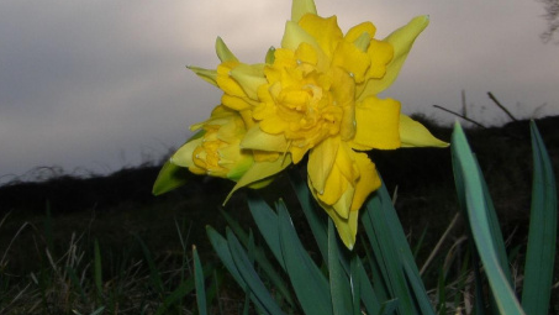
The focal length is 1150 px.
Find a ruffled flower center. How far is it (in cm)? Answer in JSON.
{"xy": [305, 100], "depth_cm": 40.5}
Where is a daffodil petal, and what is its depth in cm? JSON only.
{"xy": [399, 54], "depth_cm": 42.9}
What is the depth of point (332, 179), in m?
0.41
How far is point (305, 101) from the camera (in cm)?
40.5
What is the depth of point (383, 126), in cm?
41.0
